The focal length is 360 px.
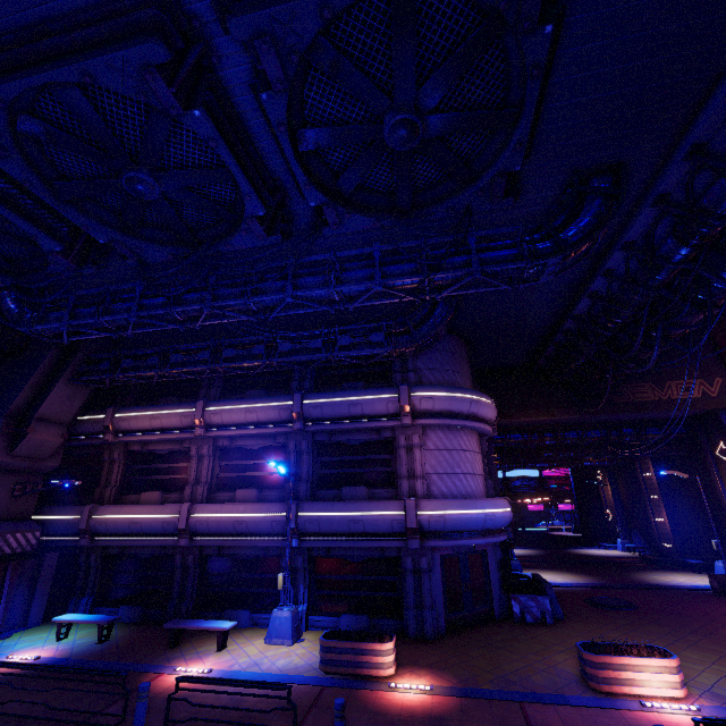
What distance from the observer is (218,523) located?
15.3m

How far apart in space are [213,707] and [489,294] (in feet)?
49.6

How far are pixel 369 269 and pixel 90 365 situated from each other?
47.8 feet

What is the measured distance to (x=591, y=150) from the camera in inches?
354

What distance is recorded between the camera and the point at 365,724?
8141mm

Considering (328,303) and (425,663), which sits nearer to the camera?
(425,663)

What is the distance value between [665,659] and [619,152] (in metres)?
12.7

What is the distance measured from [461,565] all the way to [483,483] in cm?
366

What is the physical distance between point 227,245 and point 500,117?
7364mm

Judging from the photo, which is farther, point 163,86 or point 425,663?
point 425,663

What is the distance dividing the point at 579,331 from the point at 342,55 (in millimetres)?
15779

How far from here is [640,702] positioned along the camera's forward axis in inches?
341

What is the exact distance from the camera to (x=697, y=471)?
24.3 metres

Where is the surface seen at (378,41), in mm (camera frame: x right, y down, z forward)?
(263, -5530, 6242)

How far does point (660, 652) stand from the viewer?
939 centimetres

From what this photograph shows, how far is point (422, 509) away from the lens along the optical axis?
13.9 meters

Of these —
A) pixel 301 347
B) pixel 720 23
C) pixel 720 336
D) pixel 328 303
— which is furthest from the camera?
pixel 720 336

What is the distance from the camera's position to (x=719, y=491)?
70.2 feet

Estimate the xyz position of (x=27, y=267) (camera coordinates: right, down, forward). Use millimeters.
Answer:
(-10800, -3088, 11695)

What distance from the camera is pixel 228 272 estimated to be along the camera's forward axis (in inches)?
398

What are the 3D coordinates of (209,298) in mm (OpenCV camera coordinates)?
(-4469, -1864, 10555)

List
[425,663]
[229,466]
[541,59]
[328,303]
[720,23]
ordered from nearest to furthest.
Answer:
[541,59] → [720,23] → [425,663] → [328,303] → [229,466]

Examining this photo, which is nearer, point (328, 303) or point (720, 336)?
point (328, 303)
